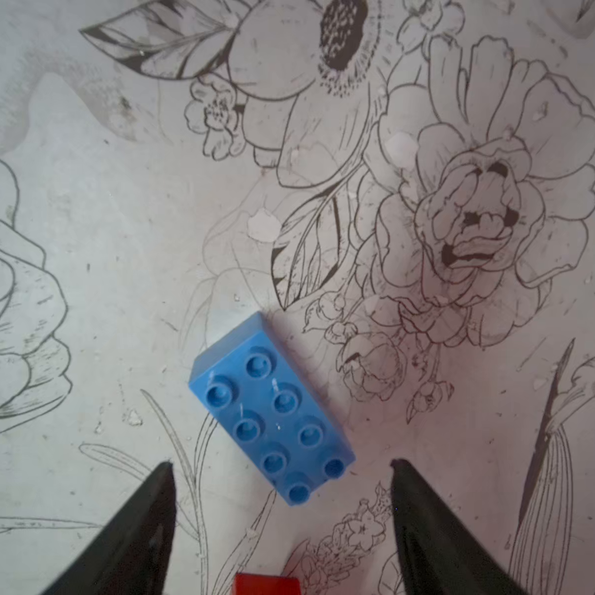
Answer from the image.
1. What is the current distance between the fingertips and the blue lego brick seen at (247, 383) (metres)? Reply in plain English.
It's 0.032 m.
